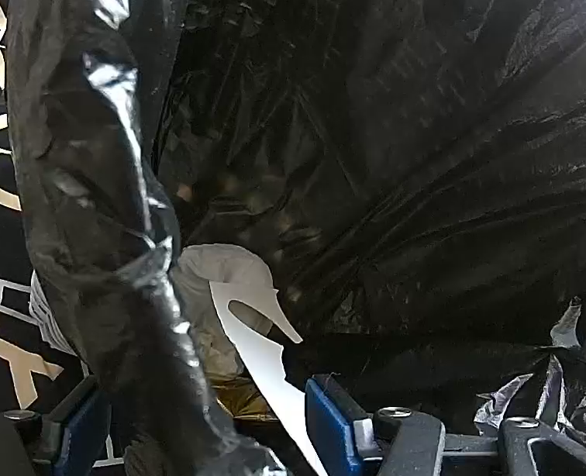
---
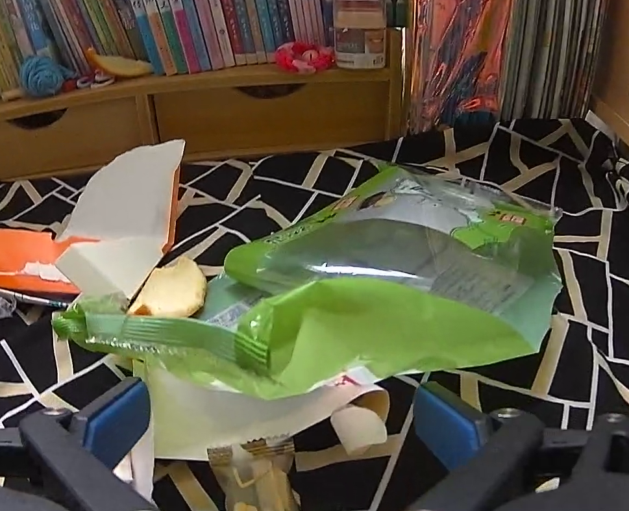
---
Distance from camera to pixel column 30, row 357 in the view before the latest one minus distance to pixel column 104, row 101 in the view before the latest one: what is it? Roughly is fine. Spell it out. seven inches
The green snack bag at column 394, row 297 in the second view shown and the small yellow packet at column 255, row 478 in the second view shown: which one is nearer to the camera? the green snack bag
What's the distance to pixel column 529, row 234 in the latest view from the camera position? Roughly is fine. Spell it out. ten inches
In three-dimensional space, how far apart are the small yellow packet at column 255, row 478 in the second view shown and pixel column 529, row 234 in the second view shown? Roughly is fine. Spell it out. eight inches
